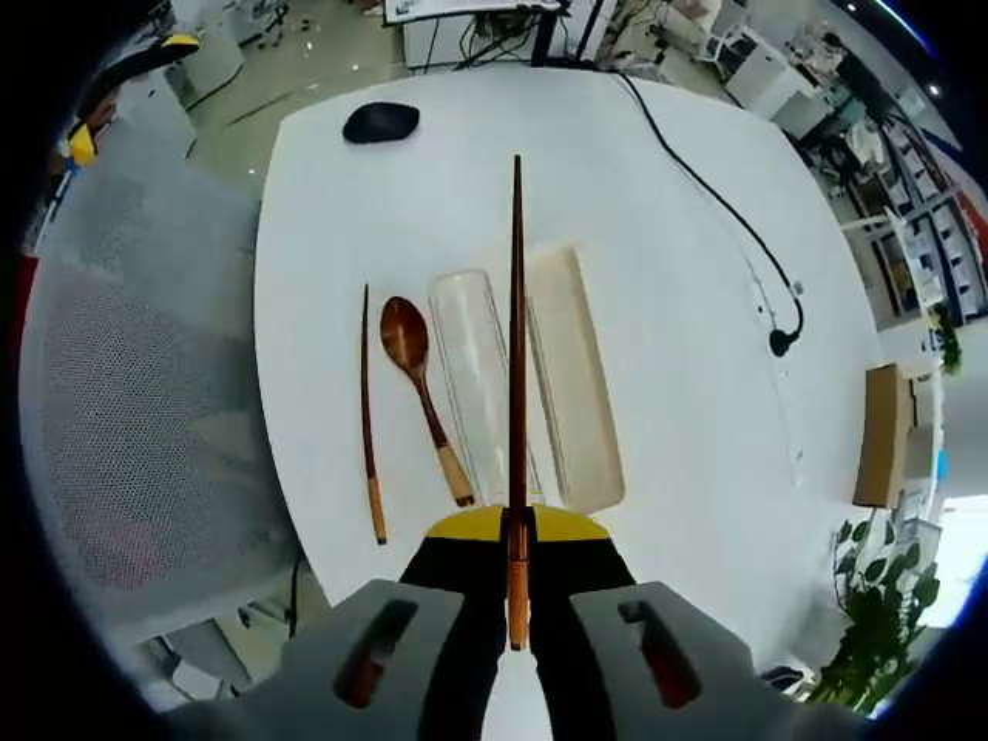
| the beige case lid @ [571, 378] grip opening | 5.8 cm. |
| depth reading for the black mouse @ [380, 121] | 29.7 cm. |
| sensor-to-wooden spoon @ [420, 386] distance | 26.7 cm. |
